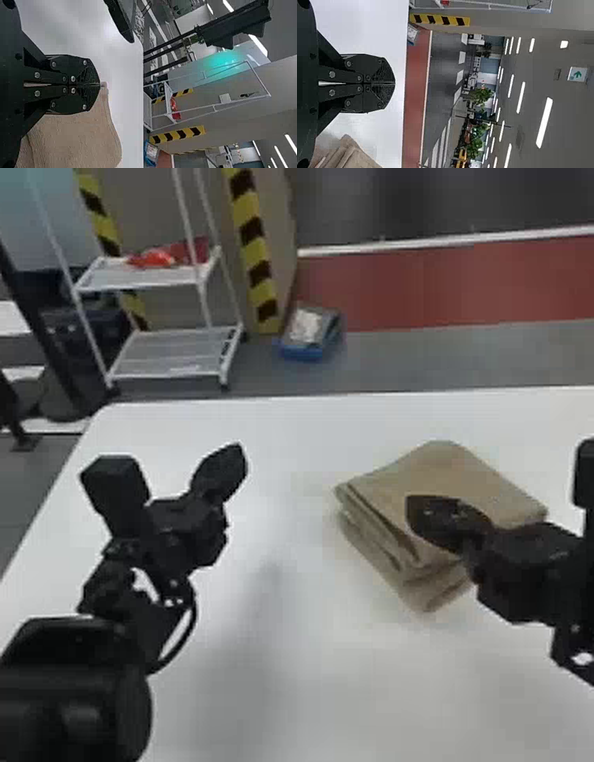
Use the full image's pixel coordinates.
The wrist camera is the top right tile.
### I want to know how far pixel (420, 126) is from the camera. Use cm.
326.2 cm

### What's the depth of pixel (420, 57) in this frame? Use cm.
266.4 cm

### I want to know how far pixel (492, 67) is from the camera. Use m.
13.759 m

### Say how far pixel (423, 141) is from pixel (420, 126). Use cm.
53.9 cm

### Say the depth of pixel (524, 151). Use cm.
469.2 cm

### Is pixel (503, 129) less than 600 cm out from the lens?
nope

